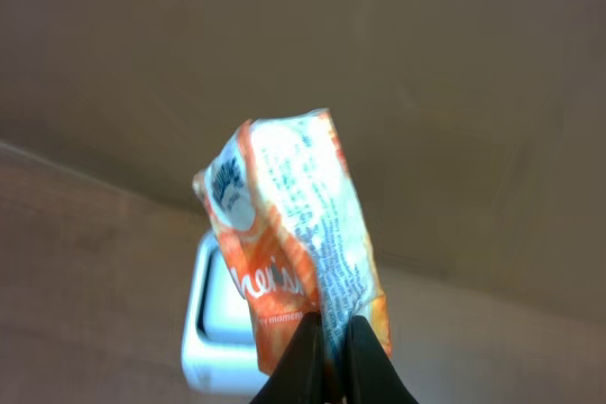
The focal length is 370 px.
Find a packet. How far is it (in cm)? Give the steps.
Position in the image: (274, 190)
Opposite edges: (252, 124), (335, 373)
Size in the image = √((335 - 252)² + (373 - 124)²) = 262 px
Physical size ≈ 6.0 cm
Depth = focal length · physical size / size in the image = 370 · 6.0 / 262 = 8.5 cm
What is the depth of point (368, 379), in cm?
6.1
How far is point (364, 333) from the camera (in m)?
0.079
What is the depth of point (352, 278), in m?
0.089
